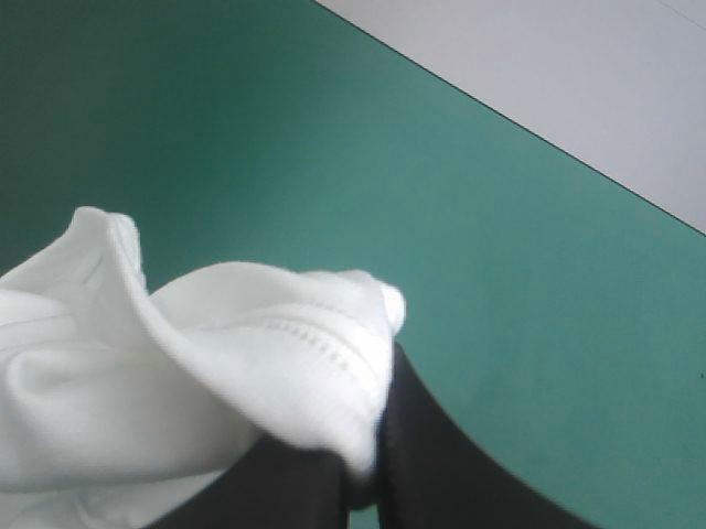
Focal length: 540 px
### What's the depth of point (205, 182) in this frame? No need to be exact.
about 363 mm

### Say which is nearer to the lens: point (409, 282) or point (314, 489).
point (314, 489)

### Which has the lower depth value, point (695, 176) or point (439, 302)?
point (439, 302)

